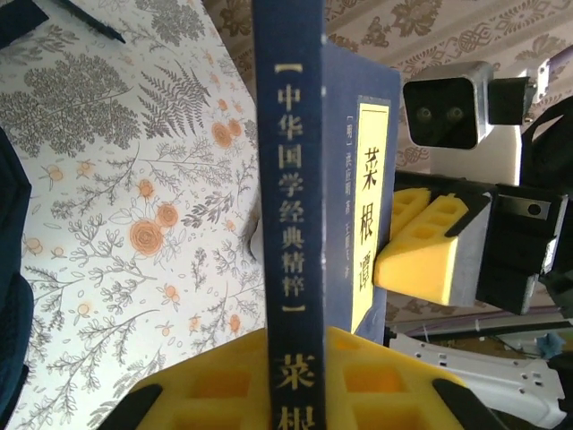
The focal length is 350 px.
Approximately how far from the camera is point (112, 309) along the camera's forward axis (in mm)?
326

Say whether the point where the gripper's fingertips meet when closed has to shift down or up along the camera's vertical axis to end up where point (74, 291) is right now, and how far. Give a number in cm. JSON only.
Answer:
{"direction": "down", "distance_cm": 3.2}

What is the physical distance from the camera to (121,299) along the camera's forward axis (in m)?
0.335

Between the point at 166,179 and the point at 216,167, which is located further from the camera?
the point at 216,167

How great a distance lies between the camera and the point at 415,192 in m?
0.197

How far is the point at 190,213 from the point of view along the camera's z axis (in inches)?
17.18

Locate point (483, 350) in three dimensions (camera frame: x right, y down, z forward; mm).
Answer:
(338, 235, 601)

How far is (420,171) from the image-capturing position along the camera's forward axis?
0.608 metres

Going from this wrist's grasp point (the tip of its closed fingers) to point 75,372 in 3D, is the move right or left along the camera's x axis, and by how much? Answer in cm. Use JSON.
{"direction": "left", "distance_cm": 18.0}

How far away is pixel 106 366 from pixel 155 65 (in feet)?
1.178

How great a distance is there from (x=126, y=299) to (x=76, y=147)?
15.6 cm

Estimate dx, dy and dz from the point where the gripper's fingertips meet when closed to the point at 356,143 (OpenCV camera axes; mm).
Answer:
(21, -59, 25)

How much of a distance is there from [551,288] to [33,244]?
411 millimetres

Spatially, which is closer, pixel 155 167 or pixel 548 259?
pixel 548 259

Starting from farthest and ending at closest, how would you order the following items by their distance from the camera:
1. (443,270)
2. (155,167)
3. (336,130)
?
1. (155,167)
2. (443,270)
3. (336,130)

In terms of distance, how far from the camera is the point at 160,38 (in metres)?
0.471

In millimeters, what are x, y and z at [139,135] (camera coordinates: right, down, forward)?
(-174, -93, 402)

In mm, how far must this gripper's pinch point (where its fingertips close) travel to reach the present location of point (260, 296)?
427

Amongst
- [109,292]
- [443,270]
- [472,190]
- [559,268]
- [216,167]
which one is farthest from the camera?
[216,167]

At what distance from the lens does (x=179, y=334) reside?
38.0 cm

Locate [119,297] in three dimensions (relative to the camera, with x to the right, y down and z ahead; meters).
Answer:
(-0.164, 0.079, 0.335)

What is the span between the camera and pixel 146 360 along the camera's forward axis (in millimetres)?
340

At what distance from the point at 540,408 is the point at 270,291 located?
47.6 centimetres

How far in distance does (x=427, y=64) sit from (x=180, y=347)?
533mm

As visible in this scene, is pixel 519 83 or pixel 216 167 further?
pixel 216 167

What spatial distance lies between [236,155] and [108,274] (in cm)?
27.8

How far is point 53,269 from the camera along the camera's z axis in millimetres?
293
